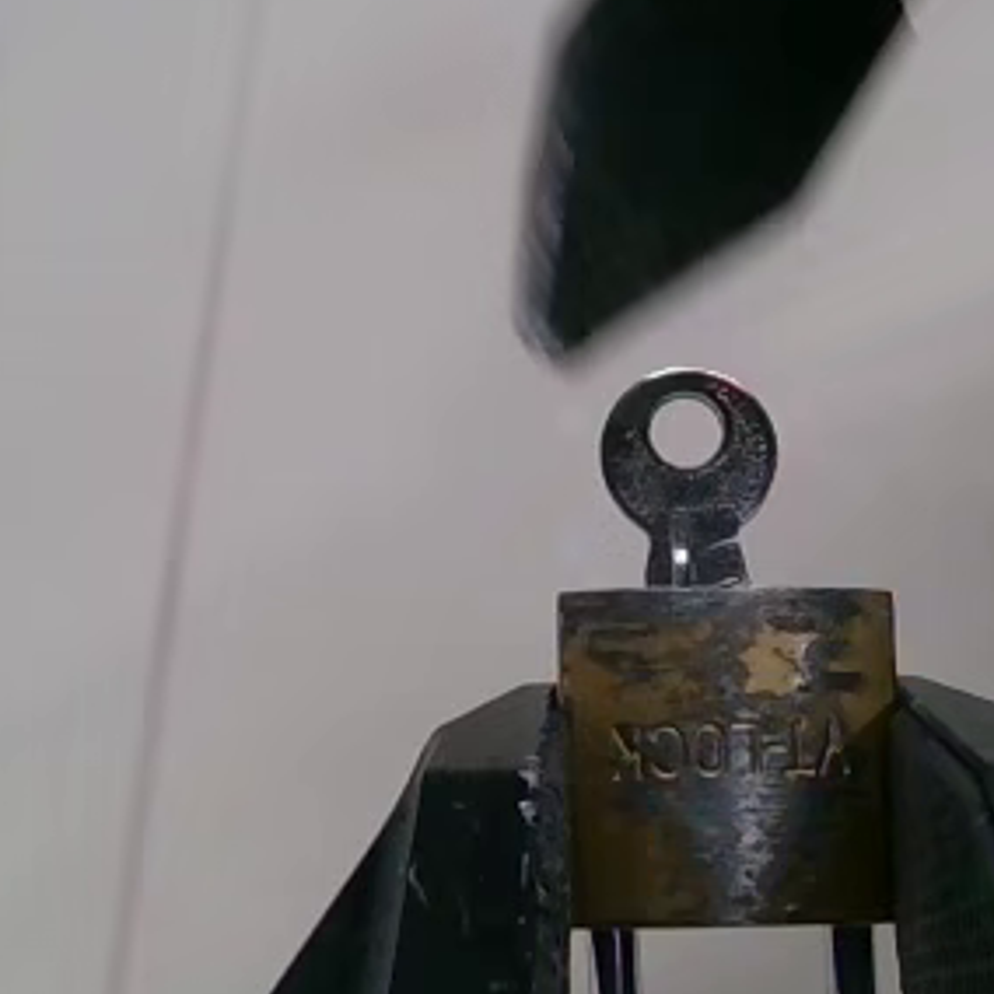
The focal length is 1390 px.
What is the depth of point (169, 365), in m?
0.354
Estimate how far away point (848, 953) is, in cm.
10.0
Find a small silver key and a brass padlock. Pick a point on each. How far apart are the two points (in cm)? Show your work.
Small silver key: pixel (691, 470), depth ~ 10.7 cm
Brass padlock: pixel (726, 754), depth ~ 9.7 cm
Difference across the image ~ 2.1 cm
Depth difference = 10.7 - 9.7 = 1.0 cm
Distance = sqrt(difference across the image**2 + depth difference**2) = sqrt(2.1**2 + 1.0**2) = 2.3 cm
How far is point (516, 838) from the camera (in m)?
0.074
